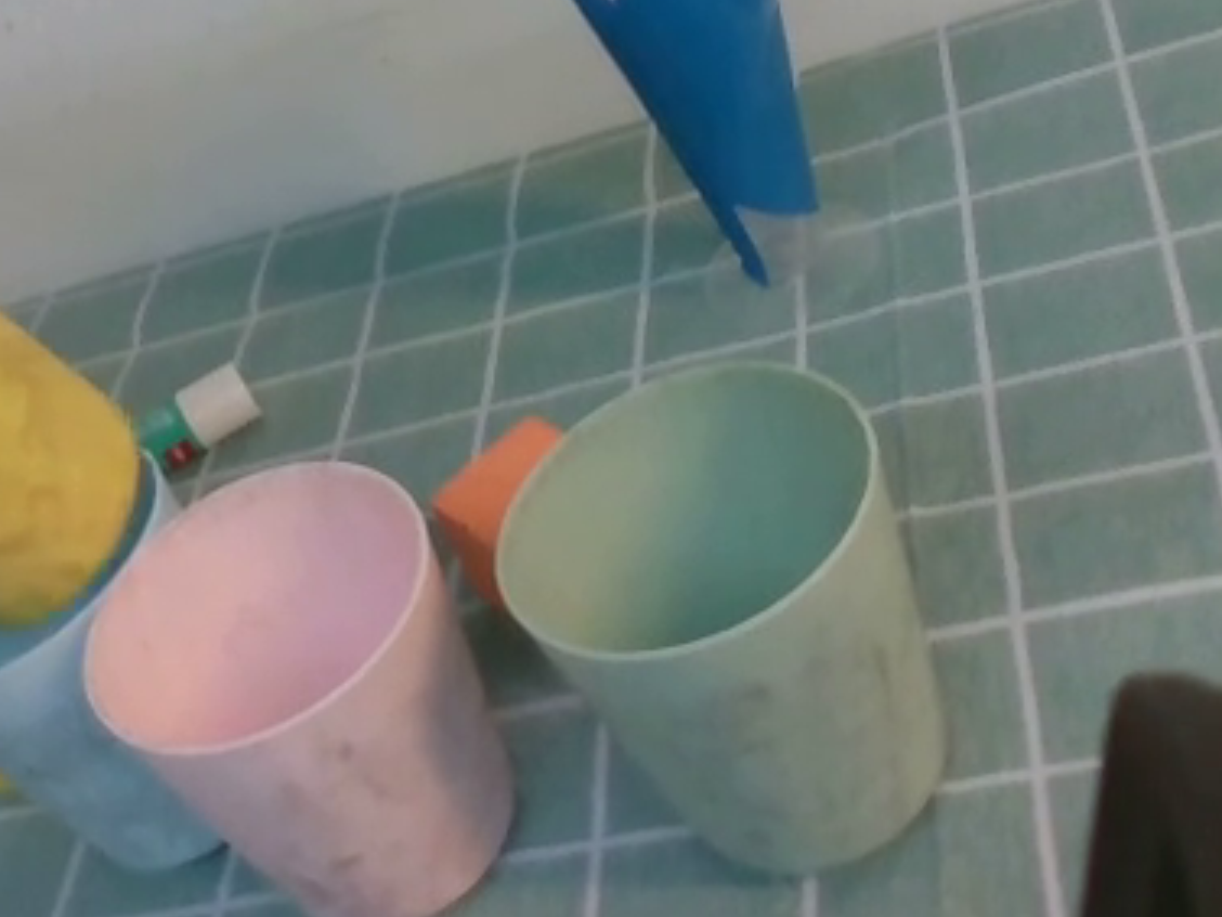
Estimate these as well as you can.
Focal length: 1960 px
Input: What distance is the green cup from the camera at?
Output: Estimated at 41.5cm.
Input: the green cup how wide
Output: Roughly 6.9cm.
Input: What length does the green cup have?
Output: Estimated 9.8cm.
